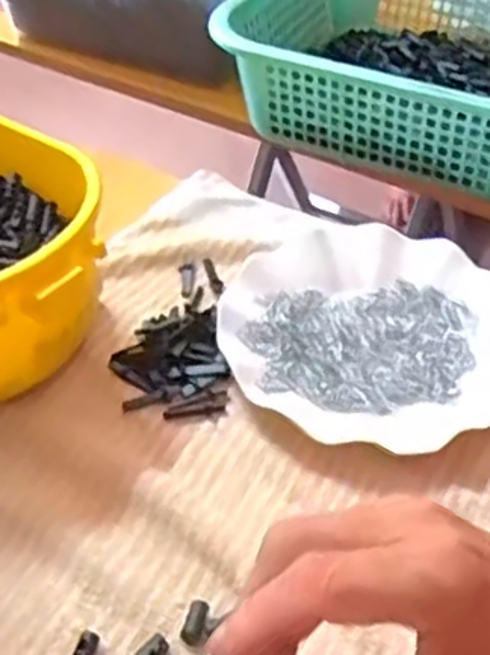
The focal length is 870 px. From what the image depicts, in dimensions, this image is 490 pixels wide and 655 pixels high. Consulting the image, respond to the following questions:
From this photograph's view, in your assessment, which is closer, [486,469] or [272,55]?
[486,469]

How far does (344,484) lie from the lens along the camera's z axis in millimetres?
464

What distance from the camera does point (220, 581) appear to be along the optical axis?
0.42m

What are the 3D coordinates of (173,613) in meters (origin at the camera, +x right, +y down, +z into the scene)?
(-0.033, 0.133, 0.413)

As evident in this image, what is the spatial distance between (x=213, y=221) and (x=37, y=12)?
0.35 m

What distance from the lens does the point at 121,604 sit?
41.7 cm

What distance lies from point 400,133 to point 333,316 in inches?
7.02

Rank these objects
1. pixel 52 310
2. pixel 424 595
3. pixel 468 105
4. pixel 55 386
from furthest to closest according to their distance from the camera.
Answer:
pixel 468 105
pixel 55 386
pixel 52 310
pixel 424 595

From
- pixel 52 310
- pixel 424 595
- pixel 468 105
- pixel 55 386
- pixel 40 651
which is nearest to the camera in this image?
pixel 424 595

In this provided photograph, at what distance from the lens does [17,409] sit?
1.630 feet

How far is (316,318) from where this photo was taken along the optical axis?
54.7 centimetres

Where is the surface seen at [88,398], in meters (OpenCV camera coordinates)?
(-0.089, 0.040, 0.502)

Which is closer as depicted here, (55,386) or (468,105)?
(55,386)

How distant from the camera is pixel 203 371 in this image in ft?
1.70

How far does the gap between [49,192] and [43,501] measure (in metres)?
0.23

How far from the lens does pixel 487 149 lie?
61.8 centimetres

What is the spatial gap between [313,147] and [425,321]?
22.3 cm

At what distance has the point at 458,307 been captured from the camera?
54.5cm

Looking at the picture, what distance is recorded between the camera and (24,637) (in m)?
0.41

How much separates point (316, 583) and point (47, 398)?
0.859ft

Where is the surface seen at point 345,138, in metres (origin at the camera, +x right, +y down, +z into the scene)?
(0.079, -0.149, 0.677)

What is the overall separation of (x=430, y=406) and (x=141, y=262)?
222 mm

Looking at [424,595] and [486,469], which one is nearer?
[424,595]
